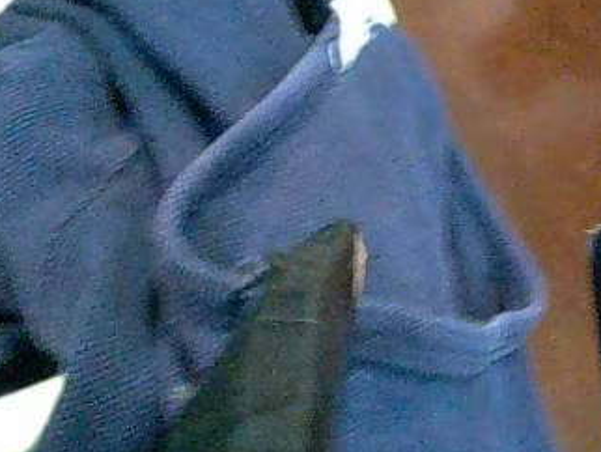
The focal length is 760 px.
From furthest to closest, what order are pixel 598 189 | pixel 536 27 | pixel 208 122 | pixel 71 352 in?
1. pixel 536 27
2. pixel 598 189
3. pixel 208 122
4. pixel 71 352

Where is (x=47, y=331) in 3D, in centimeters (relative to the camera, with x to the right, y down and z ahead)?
(-4.7, 1.9, 15.2)

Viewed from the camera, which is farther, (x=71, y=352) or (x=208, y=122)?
(x=208, y=122)

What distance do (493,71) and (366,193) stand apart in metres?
0.216

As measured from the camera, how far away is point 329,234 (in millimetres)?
105

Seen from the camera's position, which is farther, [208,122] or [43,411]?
[208,122]

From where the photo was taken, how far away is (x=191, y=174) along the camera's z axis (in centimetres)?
16.4

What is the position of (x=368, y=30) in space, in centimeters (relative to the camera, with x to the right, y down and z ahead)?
(2.0, -5.9, 22.1)

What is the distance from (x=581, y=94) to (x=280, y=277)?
0.324 m

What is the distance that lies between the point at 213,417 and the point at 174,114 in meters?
0.129

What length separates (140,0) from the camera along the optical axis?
210 millimetres

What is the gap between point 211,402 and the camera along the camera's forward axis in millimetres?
77

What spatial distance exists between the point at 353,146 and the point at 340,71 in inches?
1.02

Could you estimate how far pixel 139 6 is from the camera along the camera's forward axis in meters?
0.209

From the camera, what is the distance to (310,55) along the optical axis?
0.199 metres

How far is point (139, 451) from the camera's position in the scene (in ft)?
0.466

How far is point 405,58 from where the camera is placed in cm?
22.1

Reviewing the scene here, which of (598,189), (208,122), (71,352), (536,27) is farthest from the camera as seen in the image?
(536,27)

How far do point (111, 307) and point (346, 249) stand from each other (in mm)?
64

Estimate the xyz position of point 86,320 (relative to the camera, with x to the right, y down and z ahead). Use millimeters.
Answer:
(-38, 17, 144)

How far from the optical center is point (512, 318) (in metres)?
0.193

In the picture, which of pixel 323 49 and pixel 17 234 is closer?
pixel 17 234
